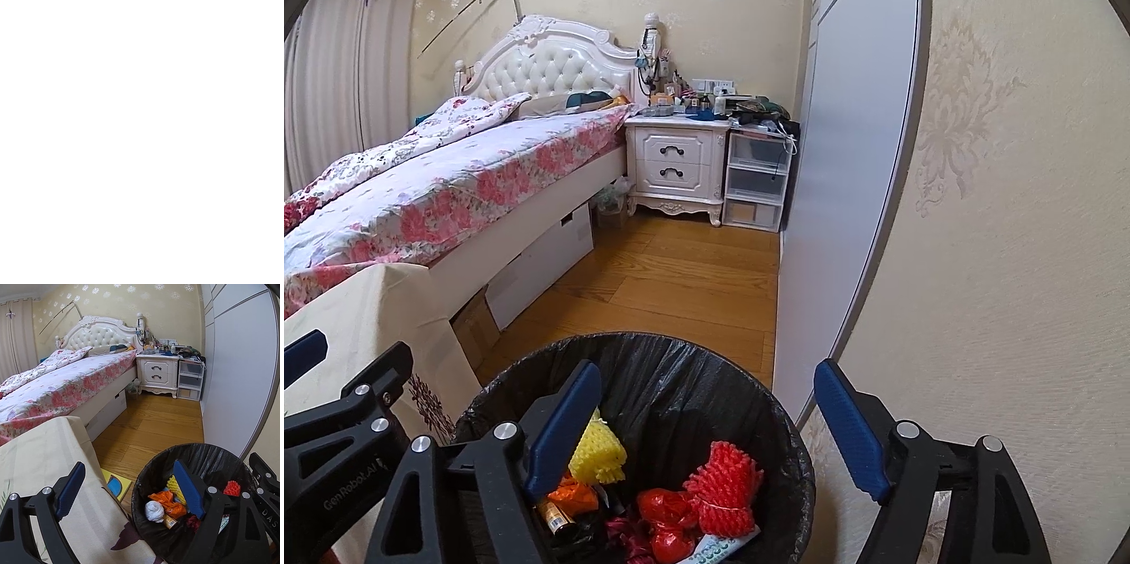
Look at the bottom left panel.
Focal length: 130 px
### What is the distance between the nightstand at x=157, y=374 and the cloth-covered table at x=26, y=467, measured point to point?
The straight-line distance between the nightstand at x=157, y=374 and the cloth-covered table at x=26, y=467 is 1.651m.

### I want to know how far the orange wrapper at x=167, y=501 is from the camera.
From the viewpoint of this photo, the orange wrapper at x=167, y=501 is 0.237m away.

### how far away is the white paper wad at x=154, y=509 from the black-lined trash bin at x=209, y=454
The direct distance between the black-lined trash bin at x=209, y=454 and the white paper wad at x=154, y=509 works out to 0.178m.

